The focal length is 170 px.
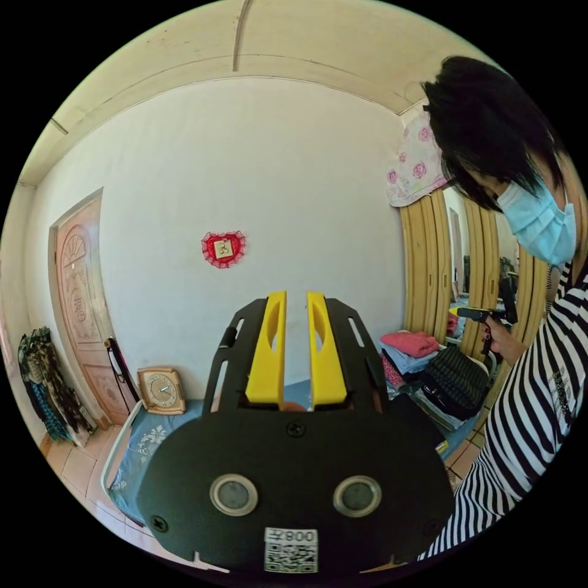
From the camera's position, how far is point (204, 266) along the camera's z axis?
3.727 ft

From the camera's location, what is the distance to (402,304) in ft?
5.60

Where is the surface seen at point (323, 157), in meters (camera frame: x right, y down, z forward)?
(0.232, -1.248, 1.184)

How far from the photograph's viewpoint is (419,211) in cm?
121.0

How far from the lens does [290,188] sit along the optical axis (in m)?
1.19

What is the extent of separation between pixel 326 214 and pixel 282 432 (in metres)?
1.49

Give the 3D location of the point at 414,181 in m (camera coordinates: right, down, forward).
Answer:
(1.048, -1.060, 1.100)

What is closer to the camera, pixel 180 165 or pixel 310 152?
pixel 180 165

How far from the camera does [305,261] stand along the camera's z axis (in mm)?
1334

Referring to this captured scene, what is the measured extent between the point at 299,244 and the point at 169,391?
1668mm

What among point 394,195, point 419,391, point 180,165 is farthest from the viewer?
point 394,195

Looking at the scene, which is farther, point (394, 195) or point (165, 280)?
point (394, 195)

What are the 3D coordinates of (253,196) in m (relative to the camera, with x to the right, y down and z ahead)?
(-0.324, -0.773, 1.131)

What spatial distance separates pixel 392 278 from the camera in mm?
1605

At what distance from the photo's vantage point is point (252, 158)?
1.05 metres

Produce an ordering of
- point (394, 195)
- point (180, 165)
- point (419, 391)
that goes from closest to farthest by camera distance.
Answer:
1. point (180, 165)
2. point (419, 391)
3. point (394, 195)

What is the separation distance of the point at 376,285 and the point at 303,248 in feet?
2.64

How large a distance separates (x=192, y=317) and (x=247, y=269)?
569 mm

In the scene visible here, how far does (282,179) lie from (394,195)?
1.12m

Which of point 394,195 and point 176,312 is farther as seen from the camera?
point 394,195

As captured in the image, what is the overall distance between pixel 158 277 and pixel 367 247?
1773 millimetres

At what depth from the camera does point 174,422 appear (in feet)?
3.27

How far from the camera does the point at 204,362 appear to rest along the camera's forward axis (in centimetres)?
125.3
